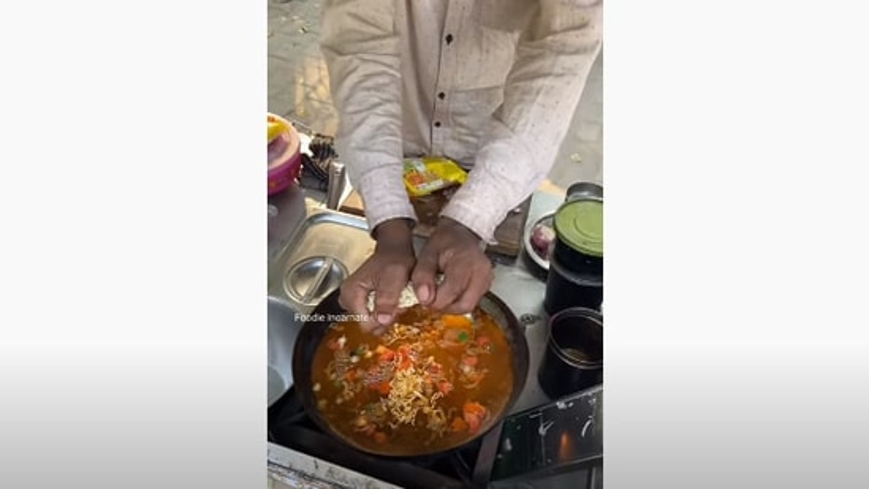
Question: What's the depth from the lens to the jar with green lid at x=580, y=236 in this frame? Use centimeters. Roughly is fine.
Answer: About 134 centimeters

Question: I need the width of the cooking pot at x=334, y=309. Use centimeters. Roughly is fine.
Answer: About 38 centimeters

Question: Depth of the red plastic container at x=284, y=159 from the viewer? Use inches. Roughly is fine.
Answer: About 57 inches

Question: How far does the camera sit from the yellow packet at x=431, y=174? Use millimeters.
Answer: About 1534 millimeters

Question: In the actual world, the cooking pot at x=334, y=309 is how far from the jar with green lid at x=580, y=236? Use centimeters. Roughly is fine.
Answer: About 41 centimeters

